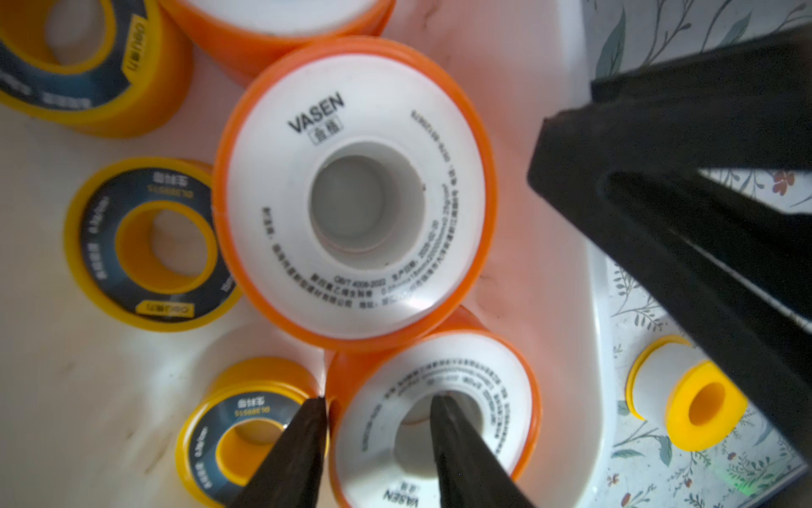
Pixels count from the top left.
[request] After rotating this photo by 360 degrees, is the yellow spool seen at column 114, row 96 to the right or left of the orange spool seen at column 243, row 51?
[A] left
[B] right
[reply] [A] left
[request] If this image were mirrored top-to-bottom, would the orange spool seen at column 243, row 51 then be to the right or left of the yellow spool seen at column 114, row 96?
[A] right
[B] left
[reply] [A] right
